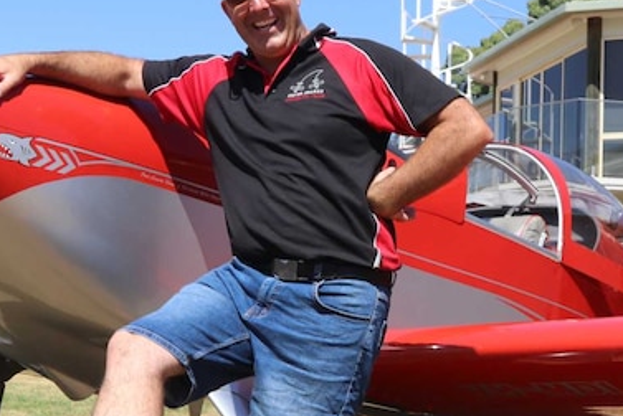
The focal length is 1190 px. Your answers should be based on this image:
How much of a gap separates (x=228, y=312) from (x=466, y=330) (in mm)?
1371

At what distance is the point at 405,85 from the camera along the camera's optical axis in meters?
3.32

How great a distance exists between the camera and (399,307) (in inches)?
184

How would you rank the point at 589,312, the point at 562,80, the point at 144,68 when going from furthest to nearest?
the point at 562,80 > the point at 589,312 > the point at 144,68

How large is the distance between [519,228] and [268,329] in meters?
2.82

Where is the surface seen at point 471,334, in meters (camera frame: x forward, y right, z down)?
(4.21, 0.57, 0.45)

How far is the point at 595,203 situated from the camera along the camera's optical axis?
6095 millimetres

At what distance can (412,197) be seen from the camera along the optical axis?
3.26 meters

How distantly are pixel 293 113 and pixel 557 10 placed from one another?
18.9 meters

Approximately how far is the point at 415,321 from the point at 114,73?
1691mm

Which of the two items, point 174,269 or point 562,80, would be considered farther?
point 562,80

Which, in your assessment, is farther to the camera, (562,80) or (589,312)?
(562,80)

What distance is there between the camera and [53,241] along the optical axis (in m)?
3.56

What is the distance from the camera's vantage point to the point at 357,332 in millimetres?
3185

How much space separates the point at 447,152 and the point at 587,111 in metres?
17.9

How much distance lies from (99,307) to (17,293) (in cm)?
26

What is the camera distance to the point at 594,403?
14.5 feet

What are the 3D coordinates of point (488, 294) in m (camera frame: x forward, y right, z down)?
(5.10, 0.76, 0.37)

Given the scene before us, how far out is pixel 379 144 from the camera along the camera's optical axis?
3.36 m

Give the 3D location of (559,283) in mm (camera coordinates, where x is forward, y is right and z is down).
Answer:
(5589, 1159, 354)

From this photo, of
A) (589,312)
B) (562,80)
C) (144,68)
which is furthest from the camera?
(562,80)

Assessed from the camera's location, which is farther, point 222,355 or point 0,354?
point 0,354

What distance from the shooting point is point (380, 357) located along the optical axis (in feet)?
14.0
